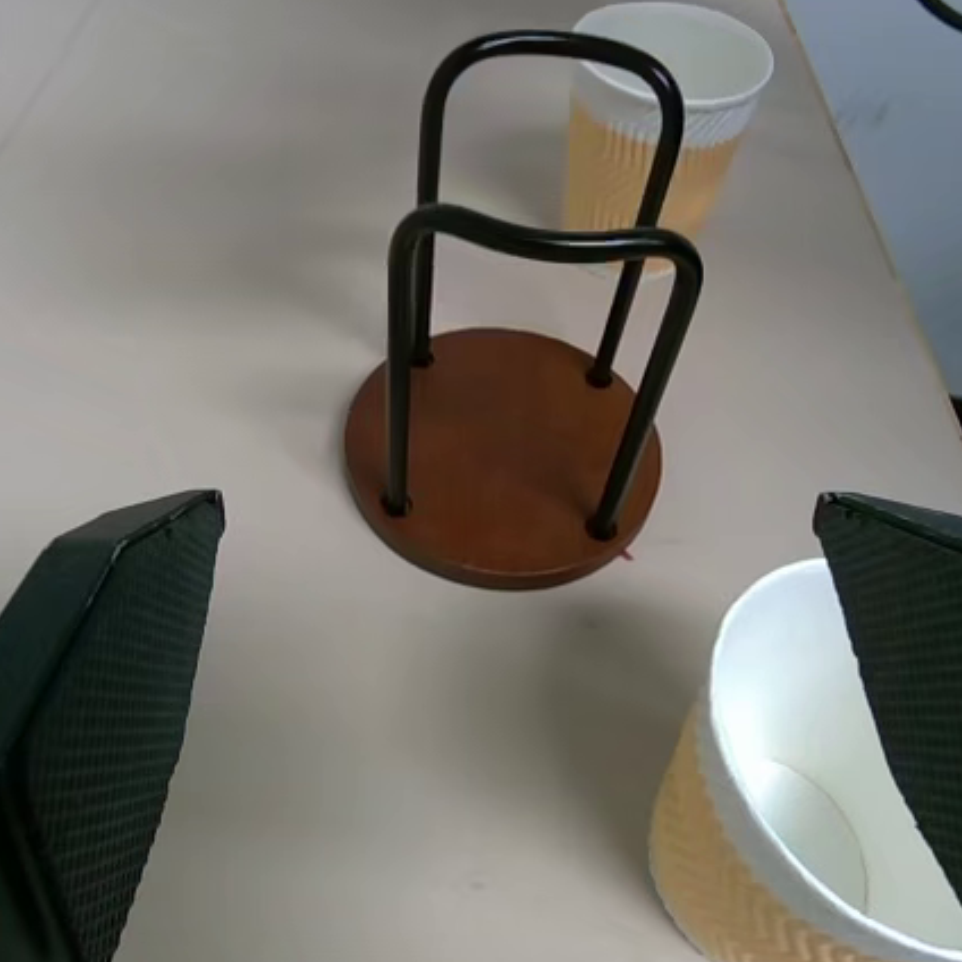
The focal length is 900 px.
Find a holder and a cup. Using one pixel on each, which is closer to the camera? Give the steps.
Holder: pixel (507, 418), depth: about 30.2 cm
Cup: pixel (795, 867), depth: about 14.3 cm
Comparison: 14.3 < 30.2
Answer: cup
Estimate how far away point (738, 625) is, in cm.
17.3
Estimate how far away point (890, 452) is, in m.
0.308
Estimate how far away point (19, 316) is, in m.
0.335
